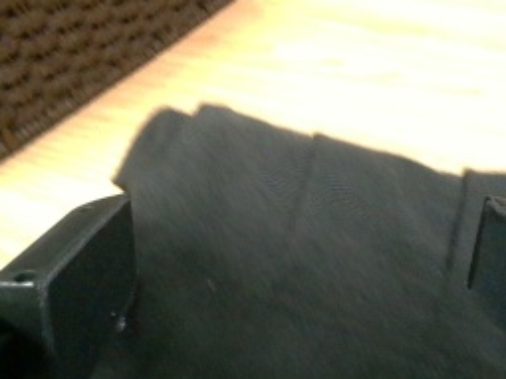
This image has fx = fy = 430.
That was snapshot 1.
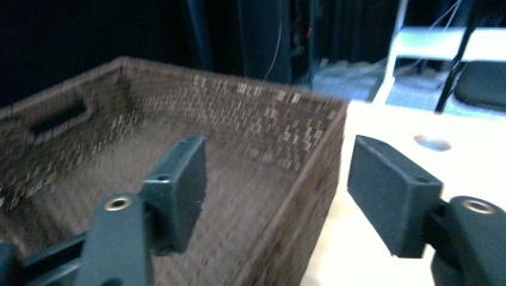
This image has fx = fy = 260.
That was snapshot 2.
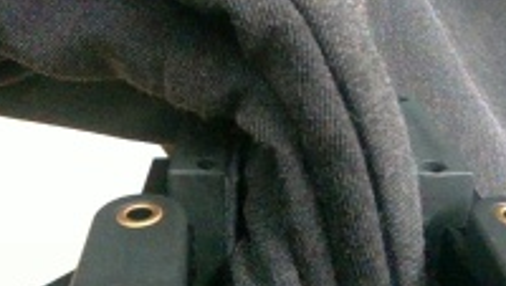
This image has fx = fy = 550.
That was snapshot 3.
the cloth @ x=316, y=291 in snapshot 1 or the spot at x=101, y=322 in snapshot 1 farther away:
The cloth @ x=316, y=291 in snapshot 1.
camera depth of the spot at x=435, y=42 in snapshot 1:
29.1 cm.
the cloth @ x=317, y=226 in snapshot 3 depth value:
7.8 cm.
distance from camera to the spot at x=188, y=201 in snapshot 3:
7.9 cm.
